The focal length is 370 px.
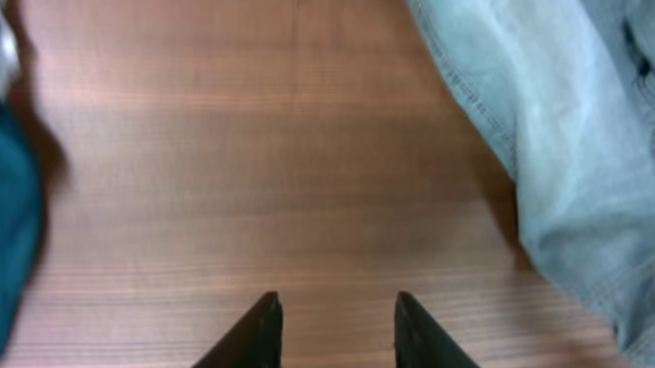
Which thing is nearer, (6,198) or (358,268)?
(6,198)

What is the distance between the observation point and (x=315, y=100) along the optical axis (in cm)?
30.4

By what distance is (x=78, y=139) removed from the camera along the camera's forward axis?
278 mm

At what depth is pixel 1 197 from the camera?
0.832 ft

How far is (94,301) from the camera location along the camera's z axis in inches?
11.54

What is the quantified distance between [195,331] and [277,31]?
0.831 feet

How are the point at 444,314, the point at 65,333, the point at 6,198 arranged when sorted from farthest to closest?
1. the point at 444,314
2. the point at 65,333
3. the point at 6,198

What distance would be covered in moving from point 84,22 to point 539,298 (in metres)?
0.465

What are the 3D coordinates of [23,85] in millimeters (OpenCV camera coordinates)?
(-217, -70, 268)

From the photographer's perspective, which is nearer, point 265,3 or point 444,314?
point 265,3

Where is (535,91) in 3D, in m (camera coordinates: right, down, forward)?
(0.166, -0.074, 0.286)

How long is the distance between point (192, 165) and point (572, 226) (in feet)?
1.078

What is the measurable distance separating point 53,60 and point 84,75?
2.2 cm

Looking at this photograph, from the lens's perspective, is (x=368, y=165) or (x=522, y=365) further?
(x=522, y=365)

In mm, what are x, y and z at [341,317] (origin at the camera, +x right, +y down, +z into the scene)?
(12, 119, 329)

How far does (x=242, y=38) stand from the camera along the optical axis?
0.290 m

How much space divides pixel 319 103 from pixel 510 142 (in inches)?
6.63

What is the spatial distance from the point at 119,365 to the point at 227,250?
0.125 metres

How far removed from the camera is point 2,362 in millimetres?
287

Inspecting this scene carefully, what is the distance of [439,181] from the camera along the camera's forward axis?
331mm

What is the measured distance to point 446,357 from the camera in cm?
6.2

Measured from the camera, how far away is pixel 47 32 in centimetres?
26.7

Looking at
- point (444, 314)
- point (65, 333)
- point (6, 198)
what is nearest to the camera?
point (6, 198)
